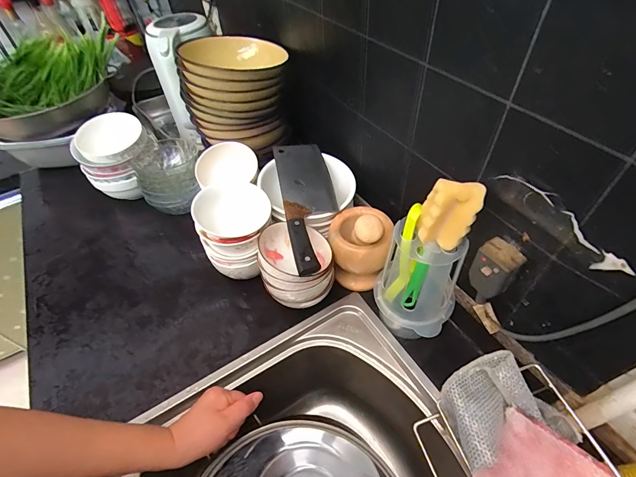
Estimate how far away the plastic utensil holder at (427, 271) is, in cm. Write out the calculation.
Opposite edges: (433, 242), (401, 338)
Actual size ≈ 13.3 cm
Apparent size = √((433 − 401)² + (338 − 242)²) = 101 px
Focal length ≈ 340 px
Distance = focal length × actual size ÷ apparent size = 340 × 13.3 ÷ 101 = 44.8 cm
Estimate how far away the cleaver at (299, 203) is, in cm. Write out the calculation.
Opposite edges: (289, 145), (313, 275)
Actual size ≈ 21.1 cm
Apparent size = √((313 − 289)² + (275 − 145)²) = 132 px
Distance = focal length × actual size ÷ apparent size = 340 × 21.1 ÷ 132 = 54.3 cm
